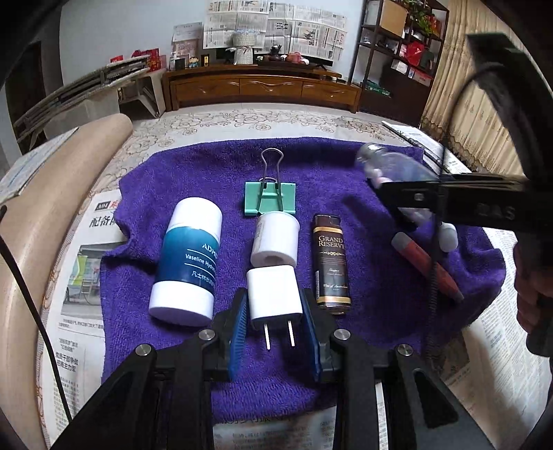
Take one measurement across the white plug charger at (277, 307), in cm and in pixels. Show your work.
Actual span ≈ 2.5 cm
Opposite edges: (249, 310), (301, 305)
Span in the image = √((301 - 249)² + (310 - 305)²) = 52 px
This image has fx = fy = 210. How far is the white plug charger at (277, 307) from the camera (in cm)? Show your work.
Depth = focal length · actual span / span in the image = 210 · 2.5 / 52 = 10.1 cm
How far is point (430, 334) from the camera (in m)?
0.114
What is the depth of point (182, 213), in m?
0.120
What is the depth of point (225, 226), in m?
0.160
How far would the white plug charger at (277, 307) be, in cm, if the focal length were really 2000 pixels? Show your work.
Depth = focal length · actual span / span in the image = 2000 · 2.5 / 52 = 96.2 cm
